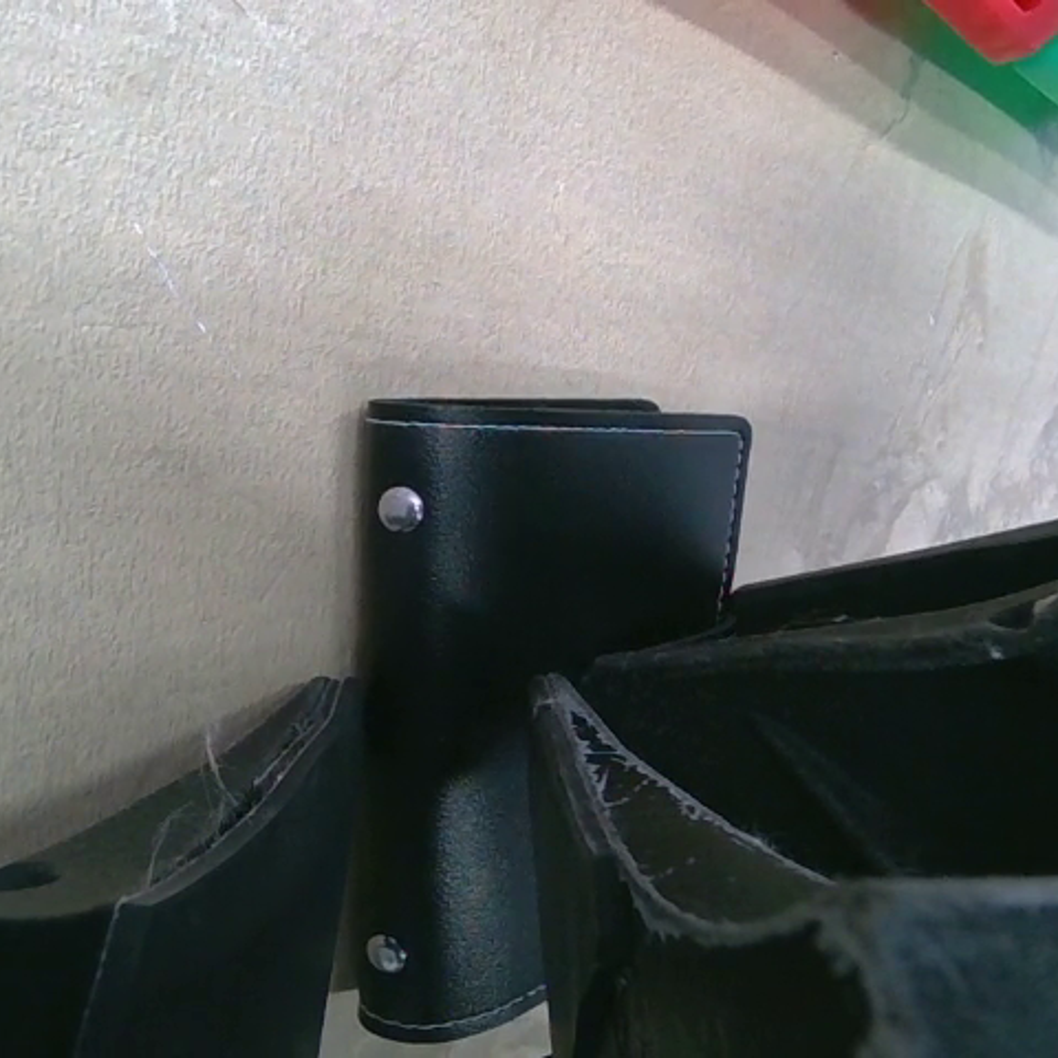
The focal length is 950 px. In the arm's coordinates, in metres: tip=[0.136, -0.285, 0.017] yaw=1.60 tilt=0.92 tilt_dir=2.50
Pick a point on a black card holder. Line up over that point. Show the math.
Black card holder: at (552, 508)
Where the gripper would land: (434, 697)
Gap right in the image ≈ 0.020 m
Gap up in the image ≈ 0.029 m
Image right, in the arm's axes = (cos(yaw), sin(yaw)) = (cos(1.60), sin(1.60)) = (-0.029, 1.000)
Image up, in the arm's axes = (-sin(yaw), cos(yaw)) = (-1.000, -0.029)
Move = gap right × image right + gap up × image up = 0.020 × (-0.029, 1.000) + 0.029 × (-1.000, -0.029) = (-0.030, 0.019) m
Goal = tip + move = (0.136, -0.285) + (-0.030, 0.019) = (0.106, -0.266) m
Distance to move = √((-0.030)² + 0.019²) = 0.036 m
Lined up before the move (within 0.02 m)? 0.036 ≥ 0.02, so no
